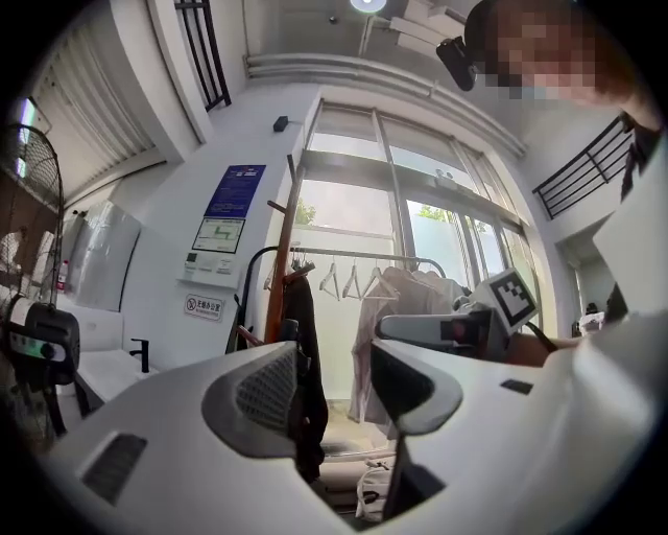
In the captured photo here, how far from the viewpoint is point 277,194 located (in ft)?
2.828

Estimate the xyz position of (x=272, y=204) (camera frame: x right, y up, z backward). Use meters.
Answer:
(-0.200, 0.204, -0.464)

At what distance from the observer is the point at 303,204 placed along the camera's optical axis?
4.271ft

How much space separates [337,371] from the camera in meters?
0.933

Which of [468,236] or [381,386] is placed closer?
[381,386]

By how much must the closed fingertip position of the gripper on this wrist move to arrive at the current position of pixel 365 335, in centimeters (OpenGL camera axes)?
(15.2, -30.4, -67.3)

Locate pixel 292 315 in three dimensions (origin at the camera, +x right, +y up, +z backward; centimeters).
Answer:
(-12.5, -13.8, -44.3)

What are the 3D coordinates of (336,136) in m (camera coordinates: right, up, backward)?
(0.014, 1.658, -1.640)

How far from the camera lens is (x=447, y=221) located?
145.3 cm

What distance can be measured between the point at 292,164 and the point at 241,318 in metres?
0.626

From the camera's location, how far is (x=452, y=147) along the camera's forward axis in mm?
2180

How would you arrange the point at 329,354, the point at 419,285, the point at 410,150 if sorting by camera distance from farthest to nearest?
the point at 410,150 > the point at 329,354 > the point at 419,285

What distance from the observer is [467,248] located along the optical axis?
4.430ft

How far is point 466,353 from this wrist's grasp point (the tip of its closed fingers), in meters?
0.133

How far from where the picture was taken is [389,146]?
1.607 metres

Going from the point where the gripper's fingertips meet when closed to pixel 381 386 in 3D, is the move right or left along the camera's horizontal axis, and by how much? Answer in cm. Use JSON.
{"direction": "right", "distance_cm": 2.5}

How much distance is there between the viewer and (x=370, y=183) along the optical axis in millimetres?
1451

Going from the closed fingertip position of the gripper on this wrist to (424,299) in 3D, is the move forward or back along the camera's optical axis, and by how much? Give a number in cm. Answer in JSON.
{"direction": "forward", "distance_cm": 44.5}

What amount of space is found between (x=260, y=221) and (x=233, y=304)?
461 millimetres

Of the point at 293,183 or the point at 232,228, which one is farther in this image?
the point at 232,228

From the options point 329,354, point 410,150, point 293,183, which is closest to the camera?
point 293,183

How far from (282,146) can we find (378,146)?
130.2 cm

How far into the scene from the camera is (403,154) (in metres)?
1.689

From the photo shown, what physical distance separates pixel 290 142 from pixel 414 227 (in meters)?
1.290

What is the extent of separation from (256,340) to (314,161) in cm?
155.5

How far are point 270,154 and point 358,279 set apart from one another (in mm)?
1087

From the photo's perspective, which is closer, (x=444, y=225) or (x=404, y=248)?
(x=404, y=248)
